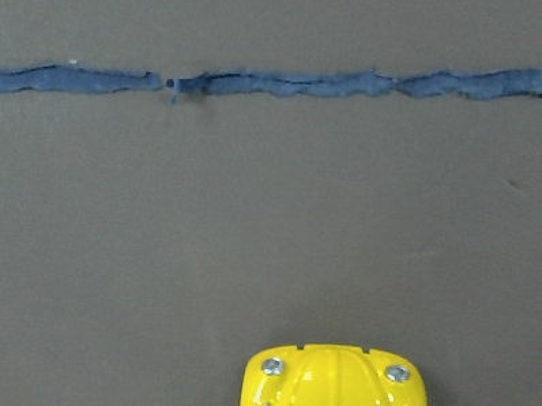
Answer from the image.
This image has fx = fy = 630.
The z-distance from the camera to the surface at [535, 337] is 17.0 cm.
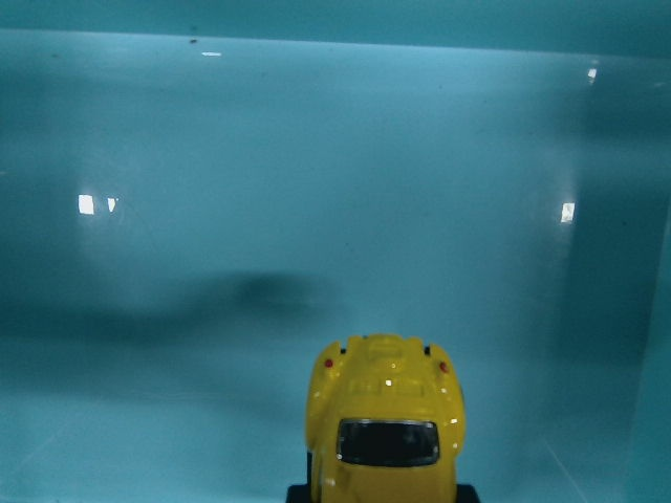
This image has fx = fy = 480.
The z-distance from the camera to the surface at [1, 187] is 20.5 cm.
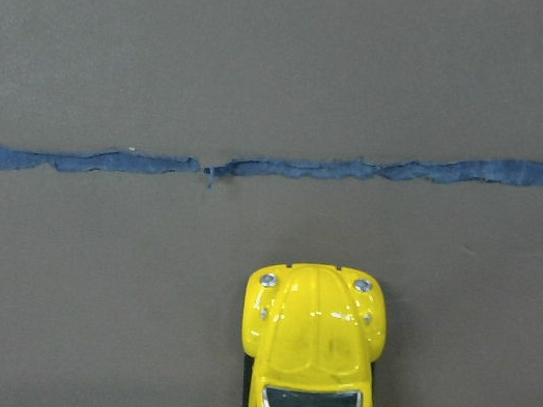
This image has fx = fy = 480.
The z-distance from the camera to the surface at [375, 19] is 17.8 cm.
